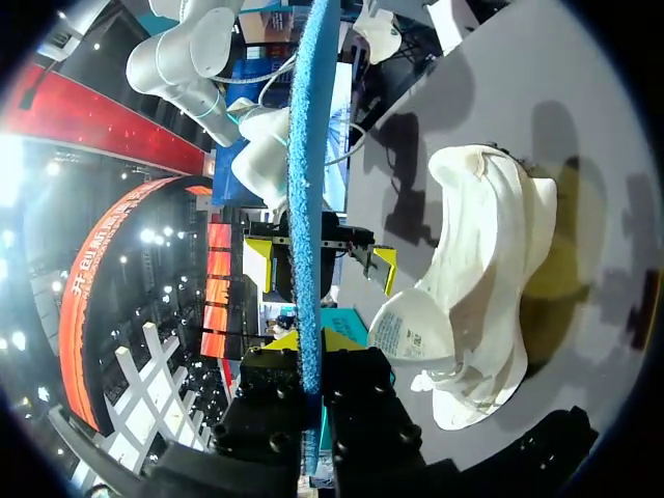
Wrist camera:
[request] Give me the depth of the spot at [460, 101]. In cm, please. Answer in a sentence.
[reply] Measured from the camera, the spot at [460, 101] is 22 centimetres away.
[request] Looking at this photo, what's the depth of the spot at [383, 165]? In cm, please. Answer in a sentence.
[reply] The distance between the lens and the spot at [383, 165] is 54 centimetres.
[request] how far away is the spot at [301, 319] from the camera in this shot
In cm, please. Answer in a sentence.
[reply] The spot at [301, 319] lies at roughly 6 centimetres from the camera.
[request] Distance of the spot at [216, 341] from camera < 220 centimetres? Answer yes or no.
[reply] No.
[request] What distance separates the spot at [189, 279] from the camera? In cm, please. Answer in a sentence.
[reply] The estimated depth of the spot at [189, 279] from the camera is 536 centimetres.
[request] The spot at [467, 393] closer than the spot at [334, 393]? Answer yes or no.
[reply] No.
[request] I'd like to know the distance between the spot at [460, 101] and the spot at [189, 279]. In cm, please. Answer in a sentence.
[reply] As the crow flies, the spot at [460, 101] to the spot at [189, 279] is 663 centimetres.
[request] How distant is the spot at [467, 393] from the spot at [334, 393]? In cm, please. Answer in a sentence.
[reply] The vector from the spot at [334, 393] to the spot at [467, 393] has a length of 16 centimetres.
